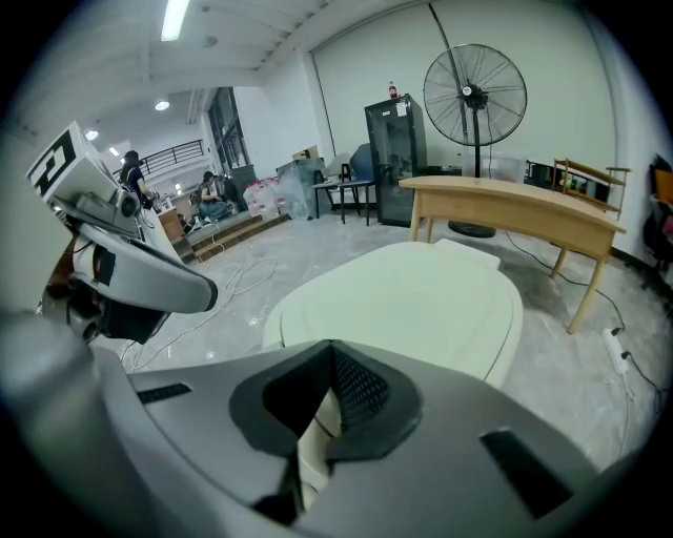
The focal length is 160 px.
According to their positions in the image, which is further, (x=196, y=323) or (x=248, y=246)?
(x=248, y=246)

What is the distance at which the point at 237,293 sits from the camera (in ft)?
3.062

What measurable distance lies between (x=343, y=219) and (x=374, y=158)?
2.302 feet

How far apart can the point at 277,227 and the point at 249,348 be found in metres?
1.921

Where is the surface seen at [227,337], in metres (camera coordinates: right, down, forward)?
(-0.503, 0.347, 0.633)

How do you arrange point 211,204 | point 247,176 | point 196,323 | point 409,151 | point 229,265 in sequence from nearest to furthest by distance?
point 196,323, point 409,151, point 229,265, point 211,204, point 247,176

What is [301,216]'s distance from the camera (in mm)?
2271

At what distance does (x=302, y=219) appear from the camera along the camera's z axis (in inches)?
89.72

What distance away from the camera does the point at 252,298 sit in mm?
861

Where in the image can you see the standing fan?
[473,89]

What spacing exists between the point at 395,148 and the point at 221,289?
1.704 m

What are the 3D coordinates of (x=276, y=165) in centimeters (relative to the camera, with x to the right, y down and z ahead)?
(-114.8, -198.4, 275.9)

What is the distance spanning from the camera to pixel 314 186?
72.59 inches

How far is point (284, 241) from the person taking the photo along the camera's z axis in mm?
1611

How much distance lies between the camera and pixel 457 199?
438 millimetres

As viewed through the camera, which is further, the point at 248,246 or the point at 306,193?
the point at 306,193

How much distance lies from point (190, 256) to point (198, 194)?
3.873 ft

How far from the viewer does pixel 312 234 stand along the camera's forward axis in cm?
160.0
